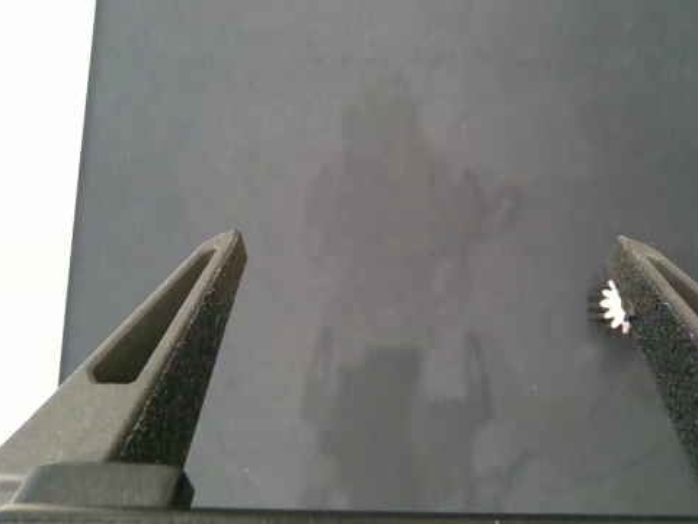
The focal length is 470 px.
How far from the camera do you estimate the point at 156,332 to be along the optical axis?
3.67 inches

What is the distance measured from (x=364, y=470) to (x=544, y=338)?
163 millimetres

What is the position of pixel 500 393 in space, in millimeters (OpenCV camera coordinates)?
(111, 96, 336)

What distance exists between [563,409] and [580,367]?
3.3 cm

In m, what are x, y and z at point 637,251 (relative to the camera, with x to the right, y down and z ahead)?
(0.071, -0.003, 0.111)

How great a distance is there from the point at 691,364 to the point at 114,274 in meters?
0.38

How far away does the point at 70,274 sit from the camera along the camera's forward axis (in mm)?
381

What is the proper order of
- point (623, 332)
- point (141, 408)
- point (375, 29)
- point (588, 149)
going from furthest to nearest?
point (375, 29) → point (588, 149) → point (623, 332) → point (141, 408)

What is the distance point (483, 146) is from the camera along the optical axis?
36.5 centimetres

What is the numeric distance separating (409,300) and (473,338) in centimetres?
5.5

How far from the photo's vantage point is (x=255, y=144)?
15.08 inches

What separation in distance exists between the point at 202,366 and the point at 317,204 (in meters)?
0.28

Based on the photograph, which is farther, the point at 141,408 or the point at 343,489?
the point at 343,489

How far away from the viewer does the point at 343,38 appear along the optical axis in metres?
0.39

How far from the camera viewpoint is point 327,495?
339 millimetres

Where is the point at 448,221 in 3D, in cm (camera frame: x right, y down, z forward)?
(7.7, -3.1, 35.9)

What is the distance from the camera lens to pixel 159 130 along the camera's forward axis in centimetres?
39.2

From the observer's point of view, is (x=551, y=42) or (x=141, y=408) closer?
(x=141, y=408)

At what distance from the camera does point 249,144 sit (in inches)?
15.09

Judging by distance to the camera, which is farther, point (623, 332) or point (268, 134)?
point (268, 134)

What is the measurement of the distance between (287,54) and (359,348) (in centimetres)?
24.6

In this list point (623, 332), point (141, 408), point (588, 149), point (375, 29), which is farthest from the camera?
point (375, 29)

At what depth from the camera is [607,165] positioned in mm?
353
